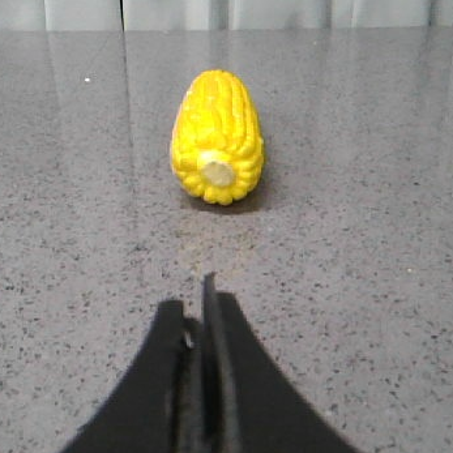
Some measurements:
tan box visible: No
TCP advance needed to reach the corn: 8.7 inches
